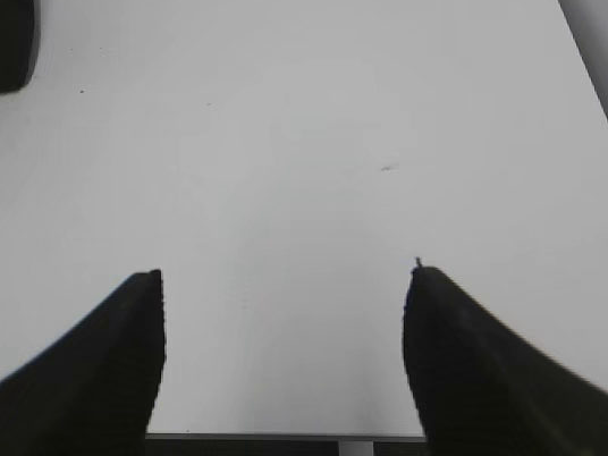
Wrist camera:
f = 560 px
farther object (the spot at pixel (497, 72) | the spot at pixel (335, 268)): the spot at pixel (497, 72)
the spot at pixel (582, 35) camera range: 432 mm
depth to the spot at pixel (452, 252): 330 mm
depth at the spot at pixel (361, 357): 301 mm
